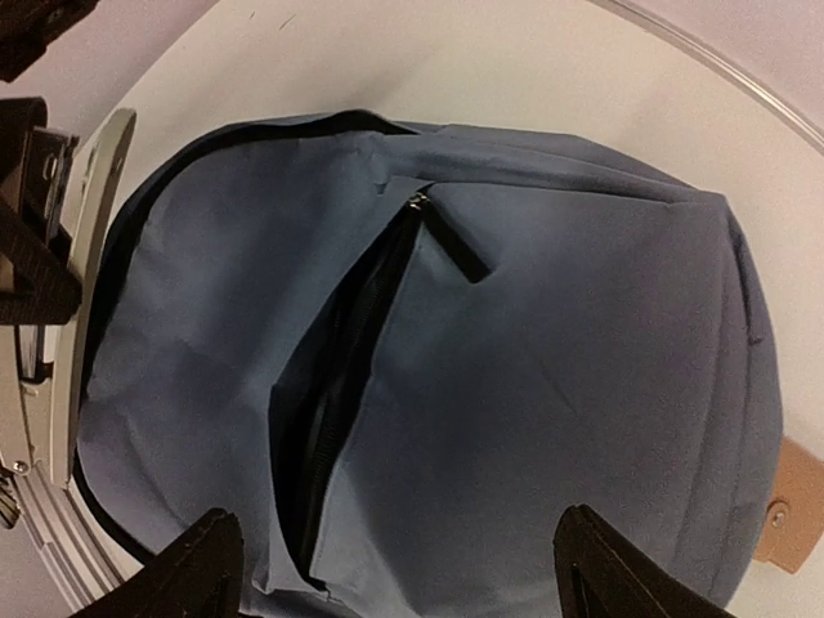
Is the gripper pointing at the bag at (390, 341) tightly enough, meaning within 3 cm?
Yes
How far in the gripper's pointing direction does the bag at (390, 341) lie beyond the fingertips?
10.5 cm
